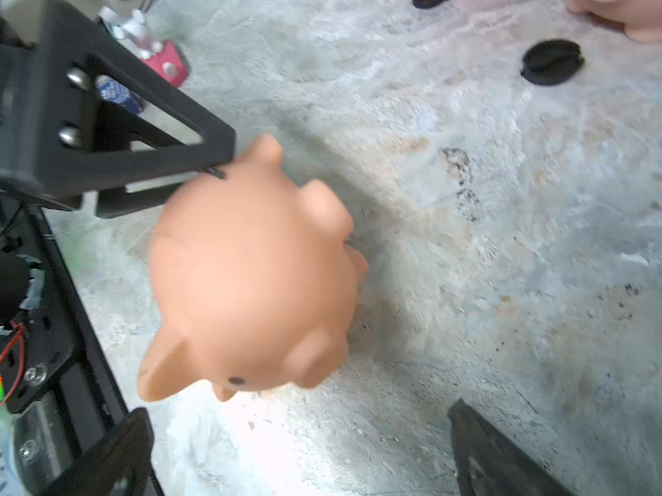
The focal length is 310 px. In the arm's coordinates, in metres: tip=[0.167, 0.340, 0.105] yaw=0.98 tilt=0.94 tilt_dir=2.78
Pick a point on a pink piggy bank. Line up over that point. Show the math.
Pink piggy bank: at (650, 0)
Spot straight below the gripper: (348, 415)
Gap right in the picture ≈ 0.193 m
Gap up in the picture ≈ 0.203 m
Picture right, in the arm's axes = (cos(yaw), sin(yaw)) = (cos(0.98), sin(0.98)) = (0.557, 0.830)
Picture up, in the arm's axes = (-sin(yaw), cos(yaw)) = (-0.830, 0.557)
Move = gap right × picture right + gap up × picture up = 0.193 × (0.557, 0.830) + 0.203 × (-0.830, 0.557) = (-0.061, 0.273) m
New position = tip + move = (0.167, 0.340) + (-0.061, 0.273) = (0.106, 0.613) m
Length of the move = √((-0.061)² + 0.273²) = 0.280 m
Lined up before the move (within 0.02 m)? 0.280 ≥ 0.02, so no
